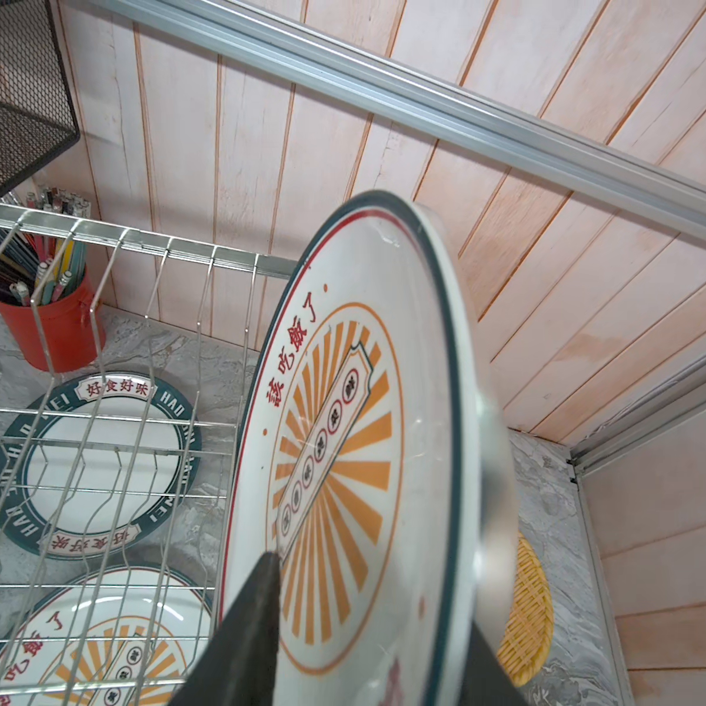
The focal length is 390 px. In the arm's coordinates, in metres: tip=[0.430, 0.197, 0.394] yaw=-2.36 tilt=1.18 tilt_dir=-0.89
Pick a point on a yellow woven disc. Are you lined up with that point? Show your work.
Yellow woven disc: pixel (516, 663)
Spot straight below the gripper: (317, 597)
Error right in the image ≈ 0.021 m
Error up in the image ≈ -0.018 m
Image right, in the arm's axes = (cos(yaw), sin(yaw)) = (cos(-2.36), sin(-2.36)) = (-0.710, -0.704)
Image up, in the arm's axes = (-sin(yaw), cos(yaw)) = (0.704, -0.710)
Move = error right × image right + error up × image up = 0.021 × (-0.710, -0.704) + (-0.018) × (0.704, -0.710) = (-0.028, -0.002) m
Goal = tip + move = (0.430, 0.197) + (-0.028, -0.002) = (0.402, 0.195) m
Distance to move = √((-0.028)² + (-0.002)²) = 0.028 m
Lined up (within 0.02 m)? 0.028 ≥ 0.02, so no
